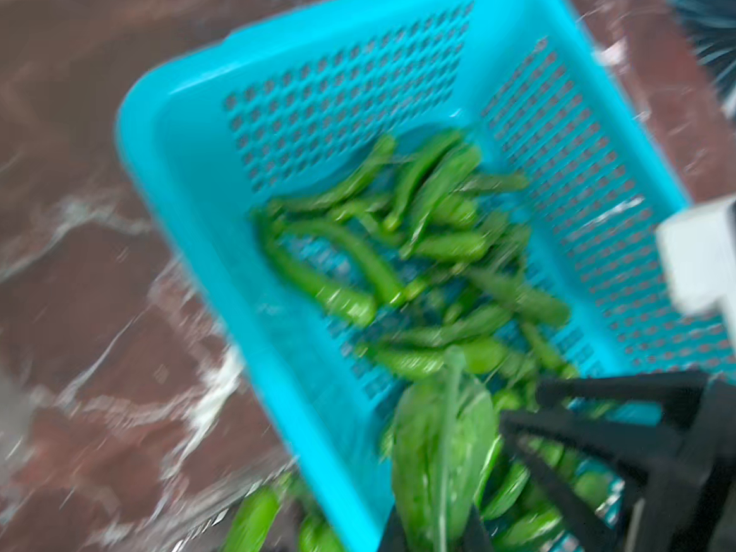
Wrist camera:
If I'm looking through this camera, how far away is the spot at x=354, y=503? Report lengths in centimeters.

Roughly 18.1 cm.

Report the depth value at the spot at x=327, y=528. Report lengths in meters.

Roughly 0.255 m.

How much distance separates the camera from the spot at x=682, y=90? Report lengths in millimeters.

Roughly 407 mm.

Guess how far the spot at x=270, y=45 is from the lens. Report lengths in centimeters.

Roughly 21.7 cm.

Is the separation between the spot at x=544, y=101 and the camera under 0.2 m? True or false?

False.

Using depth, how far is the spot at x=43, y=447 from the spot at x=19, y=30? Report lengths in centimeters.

Roughly 24.6 cm.

